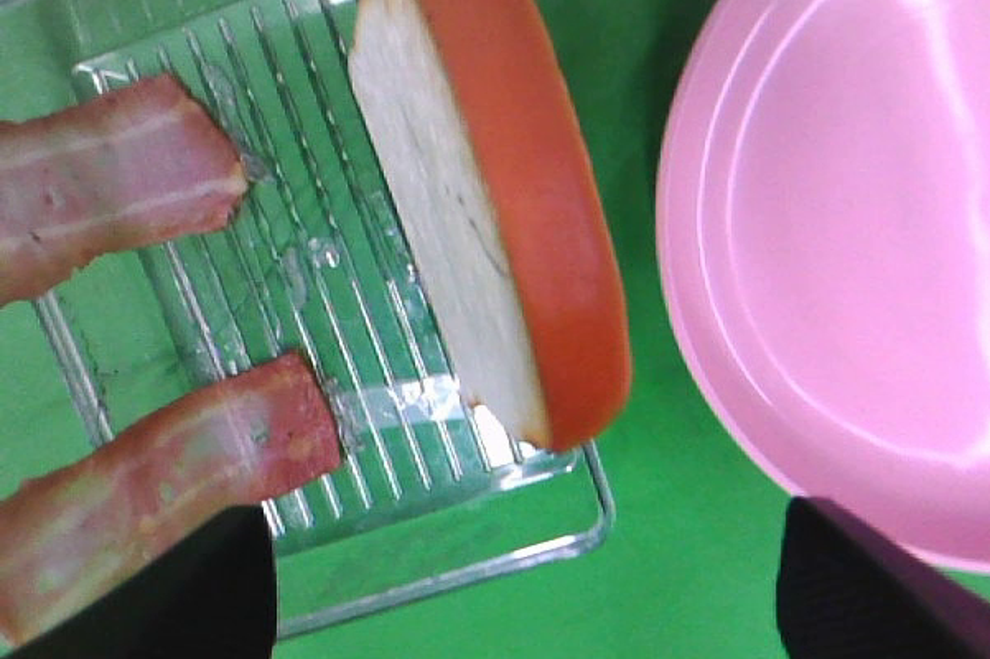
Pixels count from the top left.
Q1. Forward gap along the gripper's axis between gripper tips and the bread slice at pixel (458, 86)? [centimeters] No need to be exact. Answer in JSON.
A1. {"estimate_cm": 3}

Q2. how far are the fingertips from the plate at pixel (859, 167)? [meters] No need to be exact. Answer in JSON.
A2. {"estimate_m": 0.18}

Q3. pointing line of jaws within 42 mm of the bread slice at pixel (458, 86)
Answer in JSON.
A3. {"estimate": false}

